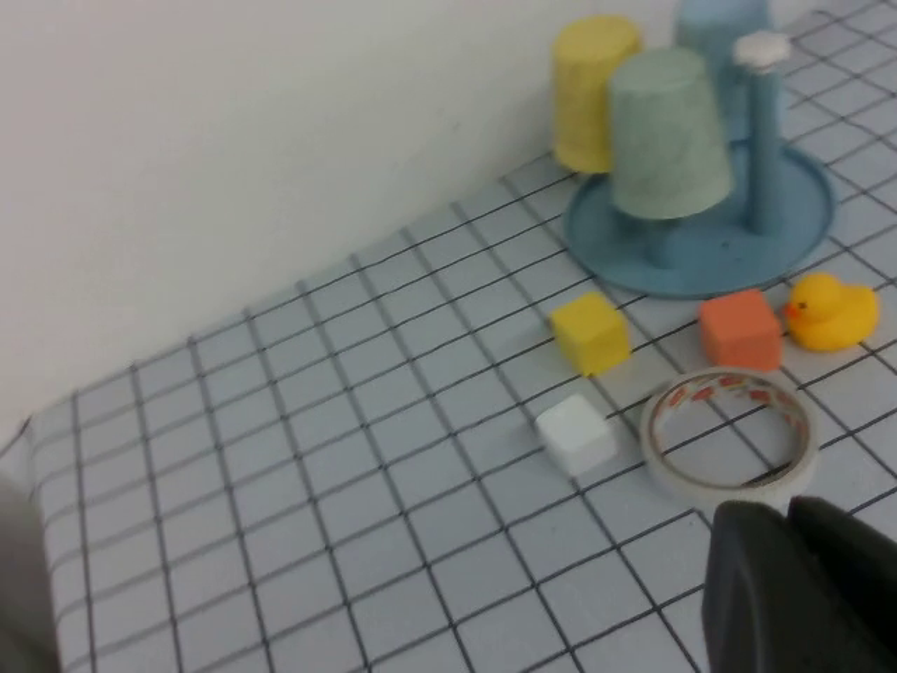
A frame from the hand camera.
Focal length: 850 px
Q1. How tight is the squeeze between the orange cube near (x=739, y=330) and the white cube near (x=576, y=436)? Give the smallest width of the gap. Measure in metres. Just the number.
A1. 0.08

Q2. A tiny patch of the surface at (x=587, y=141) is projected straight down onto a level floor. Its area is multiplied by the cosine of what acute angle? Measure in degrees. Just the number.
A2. 88

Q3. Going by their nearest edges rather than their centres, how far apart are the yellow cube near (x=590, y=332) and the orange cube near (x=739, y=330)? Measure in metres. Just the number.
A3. 0.04

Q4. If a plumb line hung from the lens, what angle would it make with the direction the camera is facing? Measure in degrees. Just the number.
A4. 48

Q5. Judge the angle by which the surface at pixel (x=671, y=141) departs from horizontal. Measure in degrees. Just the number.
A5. 82

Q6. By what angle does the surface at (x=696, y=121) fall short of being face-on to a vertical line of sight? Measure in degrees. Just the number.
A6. 80

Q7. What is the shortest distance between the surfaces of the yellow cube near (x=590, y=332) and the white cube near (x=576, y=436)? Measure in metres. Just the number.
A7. 0.04

